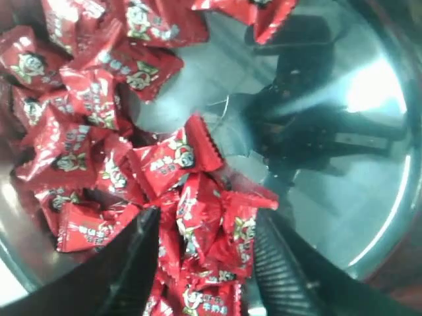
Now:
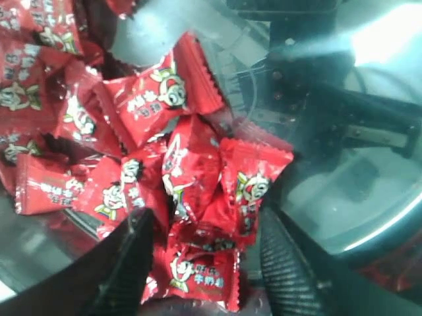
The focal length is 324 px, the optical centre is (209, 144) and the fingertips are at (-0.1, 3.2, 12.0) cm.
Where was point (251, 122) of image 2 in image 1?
[245, 177]
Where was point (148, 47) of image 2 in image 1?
[165, 122]
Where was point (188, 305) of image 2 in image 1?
out of view
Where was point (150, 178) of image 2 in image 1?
[166, 220]
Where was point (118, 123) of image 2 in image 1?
[143, 179]
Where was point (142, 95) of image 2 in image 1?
[162, 159]
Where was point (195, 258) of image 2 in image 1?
[203, 288]
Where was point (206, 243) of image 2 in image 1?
[212, 275]
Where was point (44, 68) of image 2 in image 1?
[90, 141]
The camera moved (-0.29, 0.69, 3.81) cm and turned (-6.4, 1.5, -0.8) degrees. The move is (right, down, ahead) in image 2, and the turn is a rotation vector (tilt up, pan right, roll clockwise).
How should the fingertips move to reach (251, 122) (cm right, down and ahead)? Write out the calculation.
In image 1: (245, 177)
Lens distortion: small
Corrected for the turn = (245, 177) rotated by (6.4, -1.5, 0.8) degrees = (236, 141)
Shift in y = 141 − 122 = 19 px
Pixels from centre = 141 − 144 = -3 px
Depth = (focal length × move down − pixels from centre × move ahead) ÷ shift = (324 × 0.69 − (-3) × 3.81) ÷ 19 = (223.56 − (-11.43)) ÷ 19 = 234.99 ÷ 19 = 12.4 cm
Right of the camera = (x − centre x) × depth ÷ focal length = (251 − 209) × 12.4 ÷ 324 = 1.6 cm
Down from the camera = (y − centre y) × depth ÷ focal length = (122 − 144) × 12.4 ÷ 324 = -0.8 cm
Offset = (right, down, depth) − fingertips = (1.6, -0.8, 12.4) − (-0.1, 3.2, 12.0) = (1.7, -4.0, 0.4) cm
Between the fingers? no
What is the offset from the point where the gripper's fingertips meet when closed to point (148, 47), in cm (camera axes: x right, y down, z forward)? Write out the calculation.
In image 1: (165, 122)
Lens distortion: small
Corrected for the turn = (165, 122) rotated by (6.4, -1.5, 0.8) degrees = (156, 84)
Shift in y = 84 − 47 = 37 px
Pixels from centre = 84 − 144 = -60 px
Depth = (focal length × move down − pixels from centre × move ahead) ÷ shift = (324 × 0.69 − (-60) × 3.81) ÷ 37 = (223.56 − (-228.6)) ÷ 37 = 452.16 ÷ 37 = 12.2 cm
Right of the camera = (x − centre x) × depth ÷ focal length = (148 − 209) × 12.2 ÷ 324 = -2.3 cm
Down from the camera = (y − centre y) × depth ÷ focal length = (47 − 144) × 12.2 ÷ 324 = -3.7 cm
Offset = (right, down, depth) − fingertips = (-2.3, -3.7, 12.2) − (-0.1, 3.2, 12.0) = (-2.2, -6.9, 0.2) cm
Between the fingers? no
